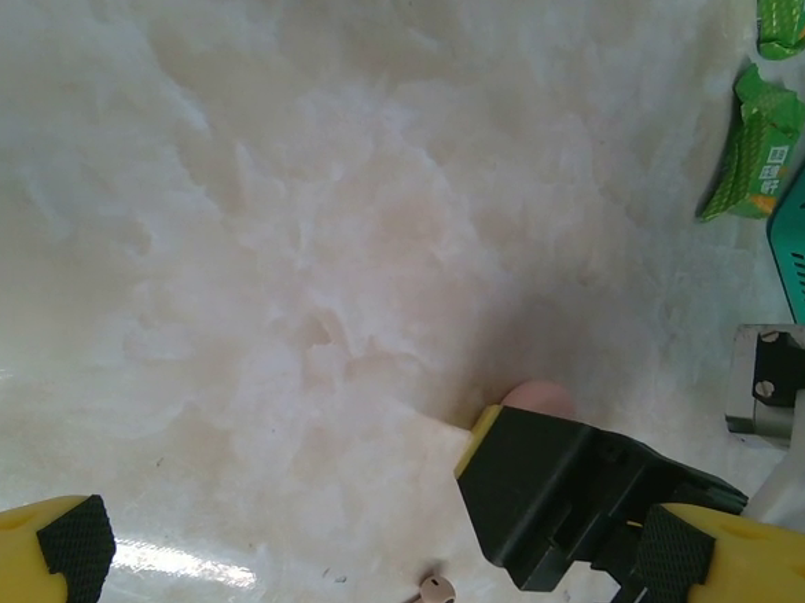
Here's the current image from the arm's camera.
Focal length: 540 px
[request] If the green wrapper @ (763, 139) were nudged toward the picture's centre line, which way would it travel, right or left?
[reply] Left.
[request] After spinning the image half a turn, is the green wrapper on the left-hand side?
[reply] Yes.
